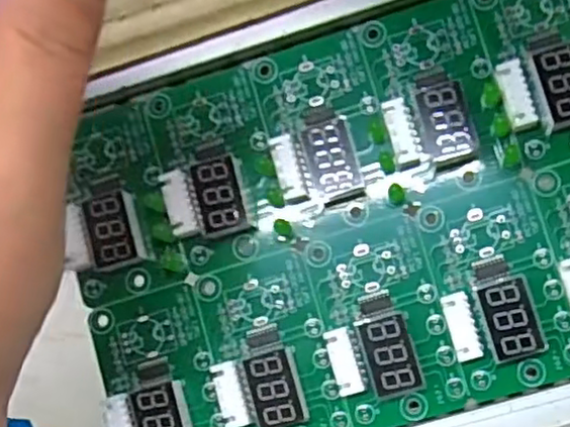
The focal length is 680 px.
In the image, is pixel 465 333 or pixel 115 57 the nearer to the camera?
pixel 465 333

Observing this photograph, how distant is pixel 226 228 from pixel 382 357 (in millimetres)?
63

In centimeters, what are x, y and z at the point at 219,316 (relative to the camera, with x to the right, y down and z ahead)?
(-2.0, 3.3, 21.6)

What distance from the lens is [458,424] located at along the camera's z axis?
0.188 meters

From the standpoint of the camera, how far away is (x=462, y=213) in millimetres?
206

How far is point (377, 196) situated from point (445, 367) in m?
0.057

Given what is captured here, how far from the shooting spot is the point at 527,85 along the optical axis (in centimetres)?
20.6

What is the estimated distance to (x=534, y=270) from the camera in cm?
19.8

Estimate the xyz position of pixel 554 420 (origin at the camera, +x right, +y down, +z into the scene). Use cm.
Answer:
(7.8, 5.9, 18.3)

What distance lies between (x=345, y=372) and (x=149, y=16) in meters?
0.125

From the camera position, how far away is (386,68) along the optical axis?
21.9 cm

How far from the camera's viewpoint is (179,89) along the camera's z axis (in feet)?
0.762

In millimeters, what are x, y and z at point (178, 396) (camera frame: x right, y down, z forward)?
(-32, 56, 208)

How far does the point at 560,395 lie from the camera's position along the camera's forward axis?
0.185 meters

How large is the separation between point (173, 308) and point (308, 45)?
0.312 ft

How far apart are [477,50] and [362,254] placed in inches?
2.90

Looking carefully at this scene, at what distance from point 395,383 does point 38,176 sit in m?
0.111

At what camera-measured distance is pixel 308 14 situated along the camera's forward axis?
0.222 meters

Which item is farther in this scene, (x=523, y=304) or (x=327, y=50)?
(x=327, y=50)

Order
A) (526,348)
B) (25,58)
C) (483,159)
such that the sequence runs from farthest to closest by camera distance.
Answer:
1. (483,159)
2. (526,348)
3. (25,58)

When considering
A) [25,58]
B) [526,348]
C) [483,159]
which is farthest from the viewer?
[483,159]

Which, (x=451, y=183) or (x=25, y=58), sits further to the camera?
(x=451, y=183)

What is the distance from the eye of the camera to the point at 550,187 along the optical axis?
20.2cm
